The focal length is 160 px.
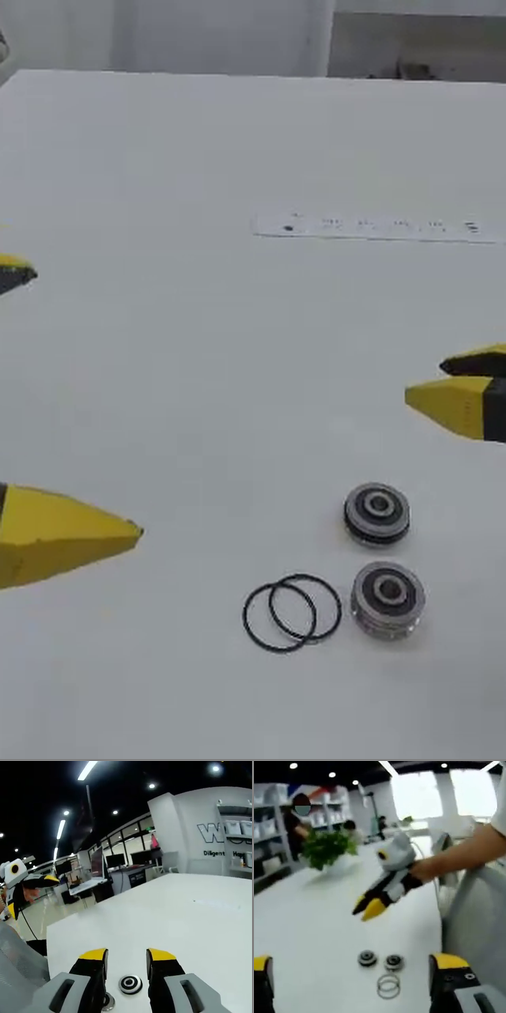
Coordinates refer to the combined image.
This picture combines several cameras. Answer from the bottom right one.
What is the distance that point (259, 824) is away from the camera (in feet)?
5.624

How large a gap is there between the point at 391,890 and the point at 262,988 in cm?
26.8

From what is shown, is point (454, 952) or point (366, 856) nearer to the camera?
point (454, 952)

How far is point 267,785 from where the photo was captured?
211.9cm

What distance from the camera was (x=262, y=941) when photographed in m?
0.428

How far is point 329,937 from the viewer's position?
442 millimetres

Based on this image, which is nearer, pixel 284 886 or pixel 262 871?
pixel 284 886

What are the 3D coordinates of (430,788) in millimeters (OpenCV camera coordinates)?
(1812, -3084, 4261)

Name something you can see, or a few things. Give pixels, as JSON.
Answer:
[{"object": "rings", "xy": [387, 984]}]

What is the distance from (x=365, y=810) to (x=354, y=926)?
5148 mm

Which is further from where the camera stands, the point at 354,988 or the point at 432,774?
the point at 432,774

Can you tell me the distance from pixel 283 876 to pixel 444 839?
269.3 centimetres

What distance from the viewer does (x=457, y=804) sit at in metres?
4.199

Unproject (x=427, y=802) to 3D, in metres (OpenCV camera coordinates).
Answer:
(1.648, -2.662, 4.469)

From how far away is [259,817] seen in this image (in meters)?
1.986

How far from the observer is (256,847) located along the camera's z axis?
2072 mm

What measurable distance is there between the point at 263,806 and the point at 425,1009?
272.6 centimetres

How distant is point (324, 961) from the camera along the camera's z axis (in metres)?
0.352
